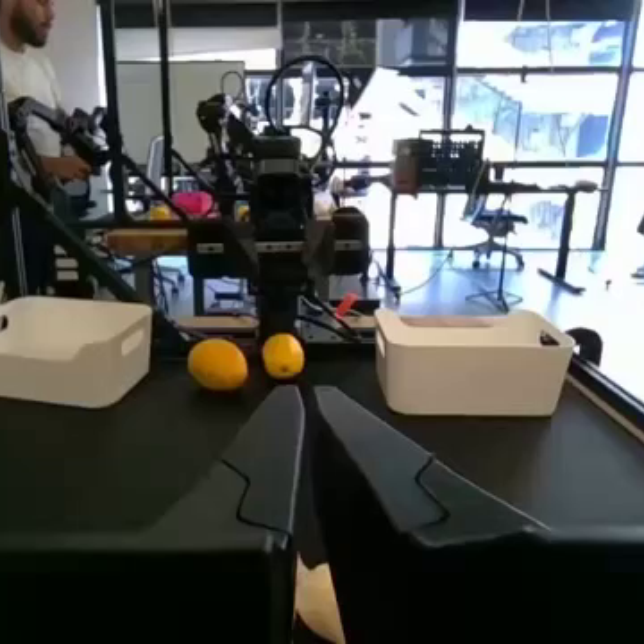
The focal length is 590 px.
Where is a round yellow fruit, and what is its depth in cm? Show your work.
Pixel: (219, 365)
Opposite edges: (188, 364), (247, 364)
Size in the image = 247 − 188 = 59 px
True size ≈ 6.8 cm
Depth = focal length × true size ÷ size in the image = 590 × 6.8 ÷ 59 = 68.0 cm
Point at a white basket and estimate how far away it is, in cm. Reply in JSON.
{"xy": [68, 372], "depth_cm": 63.3}
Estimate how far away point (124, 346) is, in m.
0.656
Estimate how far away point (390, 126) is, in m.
3.973
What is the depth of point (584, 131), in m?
3.922
